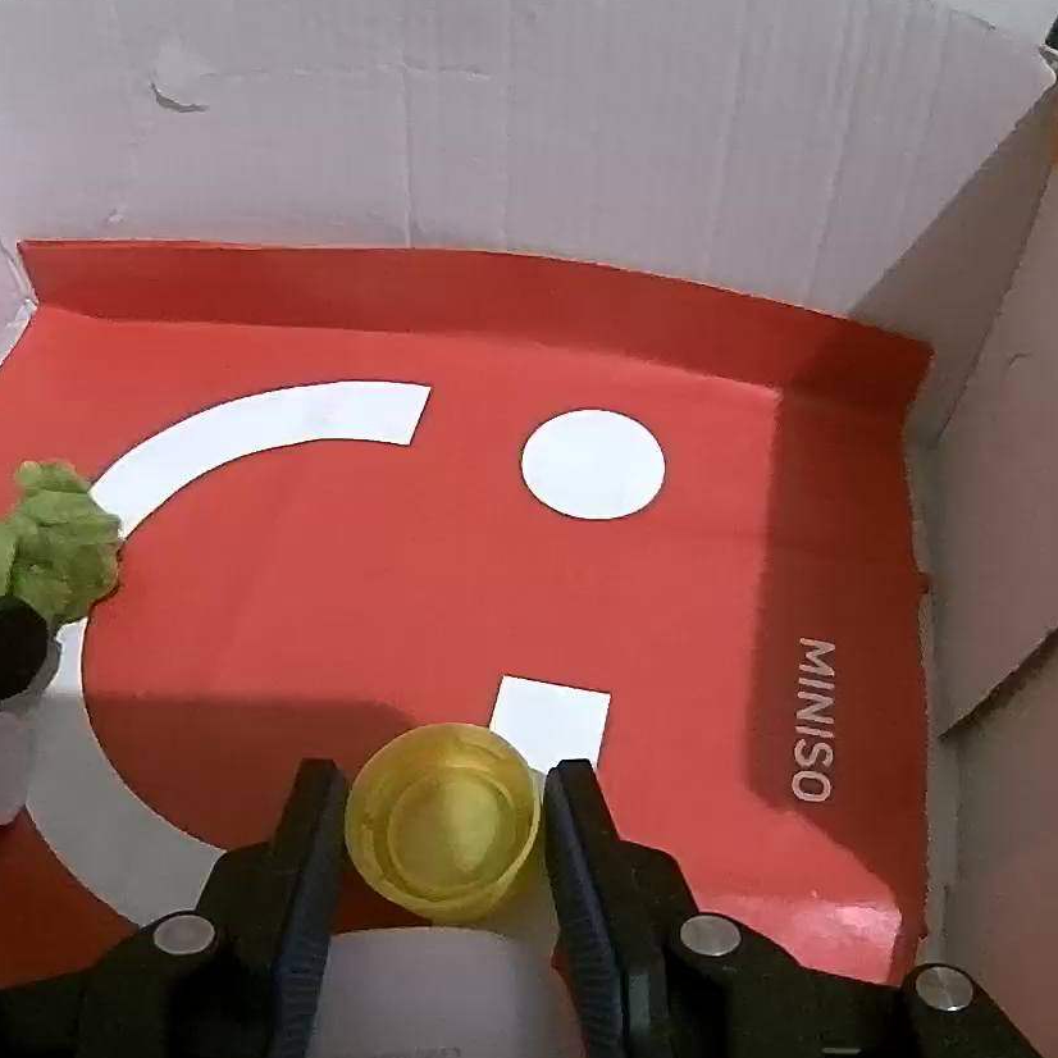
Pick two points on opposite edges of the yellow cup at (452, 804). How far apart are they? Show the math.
Real size ~ 2.9 cm
Opposite edges: (393, 902), (495, 735)
Apparent size = sqrt((495 - 393)**2 + (902 - 735)**2) = 196 px
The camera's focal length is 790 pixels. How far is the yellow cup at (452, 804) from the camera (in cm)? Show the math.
Depth = focal length * real size / apparent size = 790 * 2.9 / 196 = 11.7 cm
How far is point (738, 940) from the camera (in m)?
0.071
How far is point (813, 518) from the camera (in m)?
0.153
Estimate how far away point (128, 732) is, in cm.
14.0
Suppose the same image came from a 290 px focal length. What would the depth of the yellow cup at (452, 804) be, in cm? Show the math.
Depth = focal length * real size / apparent size = 290 * 2.9 / 196 = 4.3 cm
